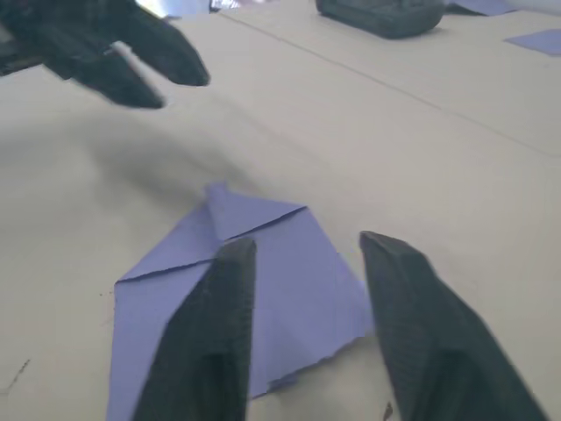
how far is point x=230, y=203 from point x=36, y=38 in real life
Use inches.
5.0 in
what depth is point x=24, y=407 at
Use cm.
13.2 cm
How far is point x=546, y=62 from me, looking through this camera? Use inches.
13.8 in
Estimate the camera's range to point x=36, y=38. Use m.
0.165 m
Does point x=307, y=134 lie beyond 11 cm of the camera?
yes
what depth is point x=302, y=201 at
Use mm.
208 mm
